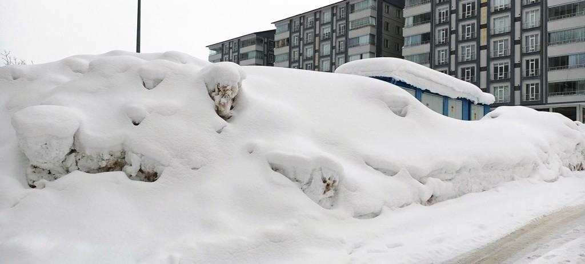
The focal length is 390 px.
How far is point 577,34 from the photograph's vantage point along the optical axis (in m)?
35.1

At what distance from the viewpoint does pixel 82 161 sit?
530cm

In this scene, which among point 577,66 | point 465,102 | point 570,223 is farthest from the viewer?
point 577,66

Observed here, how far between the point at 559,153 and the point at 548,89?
2909 centimetres

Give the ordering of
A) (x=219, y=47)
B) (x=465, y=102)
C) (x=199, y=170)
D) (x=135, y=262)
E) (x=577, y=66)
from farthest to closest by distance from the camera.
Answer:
(x=219, y=47) → (x=577, y=66) → (x=465, y=102) → (x=199, y=170) → (x=135, y=262)

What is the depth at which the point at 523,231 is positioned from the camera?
243 inches

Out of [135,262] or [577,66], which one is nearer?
[135,262]

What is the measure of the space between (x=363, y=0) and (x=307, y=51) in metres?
10.9

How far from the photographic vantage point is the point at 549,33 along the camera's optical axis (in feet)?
120

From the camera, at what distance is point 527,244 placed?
542cm

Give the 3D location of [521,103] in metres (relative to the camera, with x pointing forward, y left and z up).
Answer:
(37.78, -22.17, 2.76)

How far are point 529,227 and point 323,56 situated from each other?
49.6 meters

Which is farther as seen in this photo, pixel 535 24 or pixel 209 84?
pixel 535 24

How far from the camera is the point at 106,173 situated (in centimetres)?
518

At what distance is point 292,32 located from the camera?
58.8 m

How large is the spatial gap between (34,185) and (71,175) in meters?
0.49

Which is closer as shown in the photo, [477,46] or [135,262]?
[135,262]

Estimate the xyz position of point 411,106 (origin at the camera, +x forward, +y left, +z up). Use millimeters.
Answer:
(9039, -2742, 581)

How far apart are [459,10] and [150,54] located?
41.7 m

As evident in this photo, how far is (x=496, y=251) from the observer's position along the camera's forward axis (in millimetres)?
5160

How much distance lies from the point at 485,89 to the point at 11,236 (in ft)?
141

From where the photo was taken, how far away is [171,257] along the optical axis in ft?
13.5

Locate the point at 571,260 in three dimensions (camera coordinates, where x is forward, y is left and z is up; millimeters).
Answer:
(4707, -3361, -1541)
